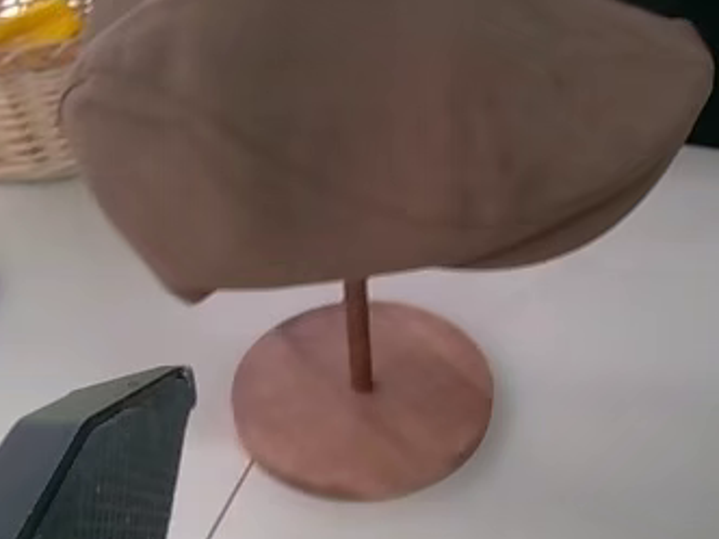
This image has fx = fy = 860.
<question>The surface at (x=286, y=208) is how far from the camera?
1) 14.8 cm
2) 28.8 cm</question>
<answer>2)</answer>
<question>The surface at (x=98, y=475) is how far from the camera?
1) 3.7 cm
2) 7.6 cm
3) 15.6 cm</question>
<answer>2)</answer>
<question>The surface at (x=154, y=18) is how far from the camera?
1) 28.2 cm
2) 48.3 cm</question>
<answer>1)</answer>
<question>The surface at (x=347, y=340) is how far from the camera?
1) 21.3 cm
2) 42.4 cm</question>
<answer>2)</answer>
<question>The surface at (x=53, y=416) is how far from the camera?
1) 8.2 cm
2) 12.3 cm
3) 5.5 cm
4) 3.7 cm</question>
<answer>1)</answer>
<question>The surface at (x=525, y=518) is how far from the camera?
1) 38.2 cm
2) 11.6 cm
3) 6.4 cm
4) 21.1 cm</question>
<answer>1)</answer>
<question>how far away is the surface at (x=386, y=232) from the camera in this shot
1) 16.1 cm
2) 29.0 cm</question>
<answer>2)</answer>
